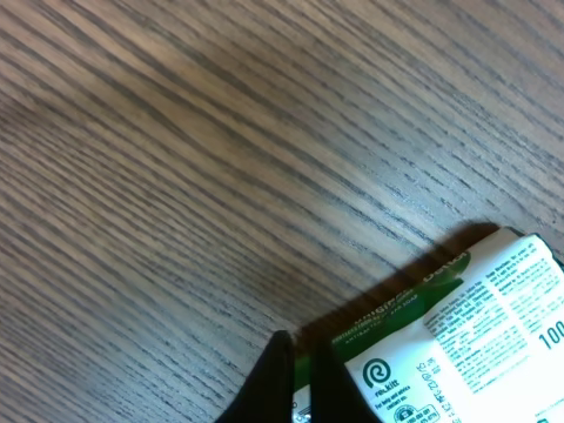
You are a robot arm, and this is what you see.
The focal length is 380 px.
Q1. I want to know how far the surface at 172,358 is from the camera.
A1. Approx. 5.2 inches

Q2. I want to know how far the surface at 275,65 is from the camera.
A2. Approx. 4.8 inches

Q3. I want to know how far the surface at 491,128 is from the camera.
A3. Approx. 4.8 inches

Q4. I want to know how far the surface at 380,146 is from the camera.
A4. Approx. 4.9 inches

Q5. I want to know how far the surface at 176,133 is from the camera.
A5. Approx. 5.0 inches

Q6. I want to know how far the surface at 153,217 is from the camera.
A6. Approx. 5.1 inches

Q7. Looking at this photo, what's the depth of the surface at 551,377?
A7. Approx. 3.9 inches

